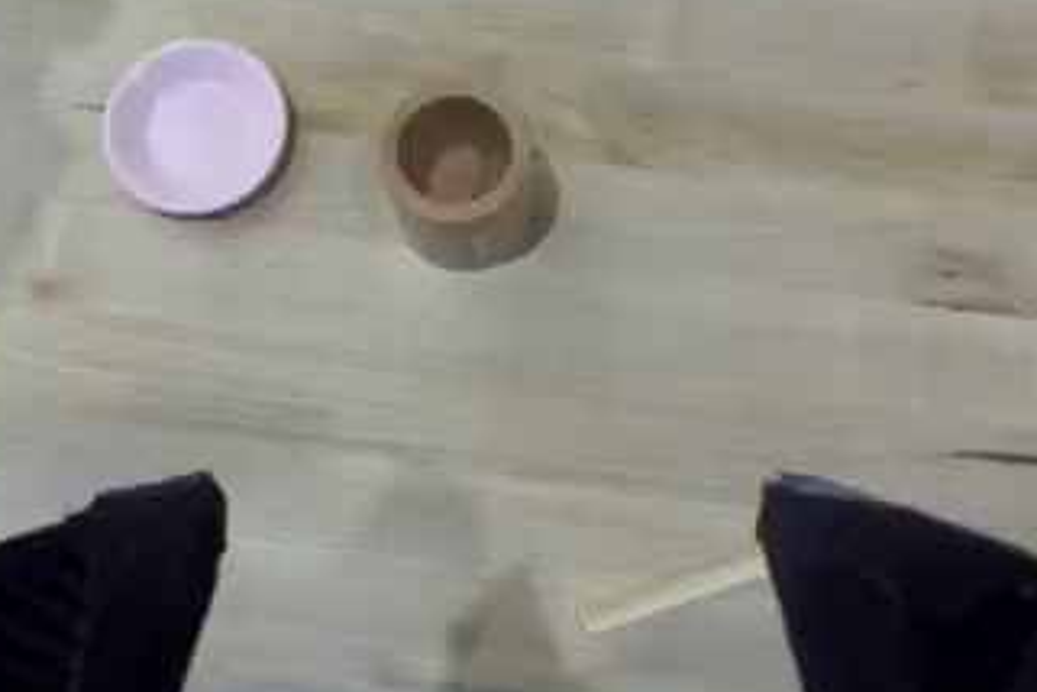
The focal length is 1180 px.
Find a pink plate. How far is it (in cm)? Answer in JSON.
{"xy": [195, 111], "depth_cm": 50.8}
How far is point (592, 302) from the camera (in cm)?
48.8
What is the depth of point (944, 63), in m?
0.498
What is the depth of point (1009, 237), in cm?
48.3
